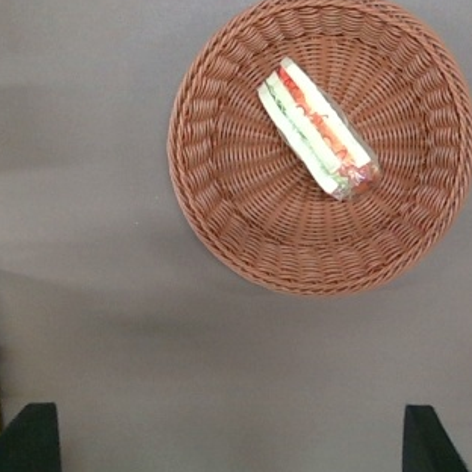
Measured lengthwise in real life, which is shorter, the round reddish-brown basket at column 232, row 203 or the sandwich? Format: JSON
=> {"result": "sandwich"}
In the picture, is the round reddish-brown basket at column 232, row 203 further left or further right than the sandwich? Format: JSON
=> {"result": "left"}
In the displayed image, does the sandwich lie down or up relative to the round reddish-brown basket at column 232, row 203? Format: JSON
=> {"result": "up"}
